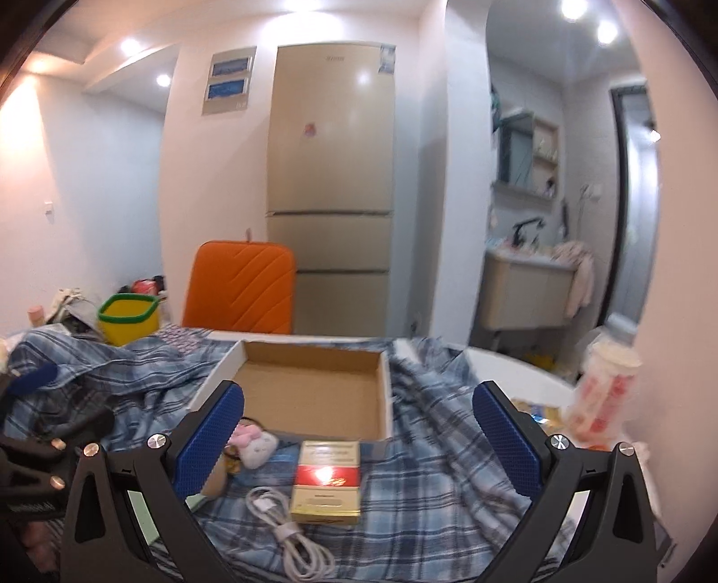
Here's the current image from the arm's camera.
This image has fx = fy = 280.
The surface at <168, 346> and the surface at <408, 515> are 18.4 inches apart.
The distance from the camera to the surface at <168, 346> comes out to 16.4 inches.
The segment joining the surface at <217, 447> and the surface at <322, 323> has a length of 45.4 inches.
By my estimate, the surface at <217, 447> is 3.0 inches from the camera.
